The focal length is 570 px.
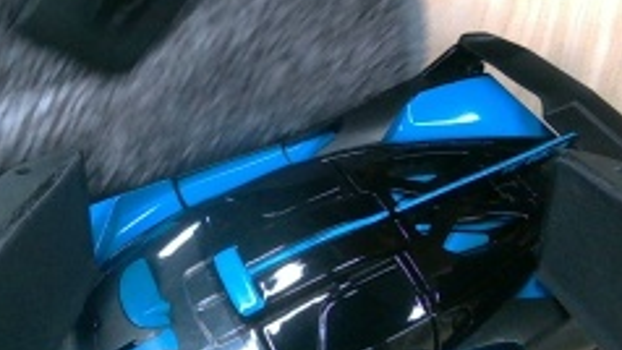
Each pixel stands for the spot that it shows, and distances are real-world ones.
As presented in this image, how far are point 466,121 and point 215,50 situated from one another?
5.5 cm

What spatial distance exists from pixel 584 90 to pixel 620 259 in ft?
0.21

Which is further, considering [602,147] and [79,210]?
[602,147]

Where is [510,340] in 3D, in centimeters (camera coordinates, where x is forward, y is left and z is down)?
(9.8, -3.3, 2.7)

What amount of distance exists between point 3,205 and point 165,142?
47 millimetres

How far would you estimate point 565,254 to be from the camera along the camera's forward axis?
8.3cm

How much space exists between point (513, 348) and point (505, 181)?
2.9cm

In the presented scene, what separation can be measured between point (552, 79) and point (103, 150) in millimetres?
97

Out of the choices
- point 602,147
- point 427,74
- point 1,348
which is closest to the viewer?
point 1,348

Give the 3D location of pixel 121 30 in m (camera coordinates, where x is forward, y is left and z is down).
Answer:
(0.105, 0.036, -0.028)

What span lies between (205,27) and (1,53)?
39 mm

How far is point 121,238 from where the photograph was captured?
4.03 inches

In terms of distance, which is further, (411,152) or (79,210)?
(411,152)

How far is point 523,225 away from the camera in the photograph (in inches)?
4.14

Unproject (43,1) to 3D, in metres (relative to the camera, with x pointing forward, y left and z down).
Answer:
(0.097, 0.049, -0.031)

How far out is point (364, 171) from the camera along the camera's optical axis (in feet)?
0.36

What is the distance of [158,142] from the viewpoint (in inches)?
4.43

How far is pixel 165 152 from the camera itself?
11.4 centimetres

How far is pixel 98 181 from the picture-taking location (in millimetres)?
111

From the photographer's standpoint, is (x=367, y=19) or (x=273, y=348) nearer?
(x=273, y=348)

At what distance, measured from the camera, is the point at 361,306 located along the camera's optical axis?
3.60 inches

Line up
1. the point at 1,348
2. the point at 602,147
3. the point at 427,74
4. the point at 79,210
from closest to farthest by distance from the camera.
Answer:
the point at 1,348
the point at 79,210
the point at 602,147
the point at 427,74

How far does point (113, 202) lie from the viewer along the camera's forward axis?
0.11 meters
